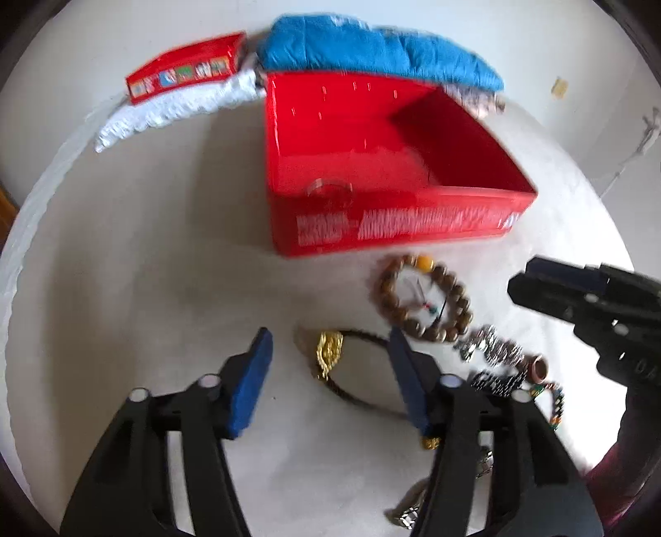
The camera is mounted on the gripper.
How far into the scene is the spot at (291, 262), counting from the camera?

~199 millimeters

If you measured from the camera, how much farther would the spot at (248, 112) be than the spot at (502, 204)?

~125 millimeters

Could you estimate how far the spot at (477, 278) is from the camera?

~209 millimeters

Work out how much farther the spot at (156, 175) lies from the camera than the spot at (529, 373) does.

~71 millimeters

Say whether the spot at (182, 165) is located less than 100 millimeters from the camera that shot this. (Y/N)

N

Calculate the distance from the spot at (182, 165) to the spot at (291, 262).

~194 millimeters

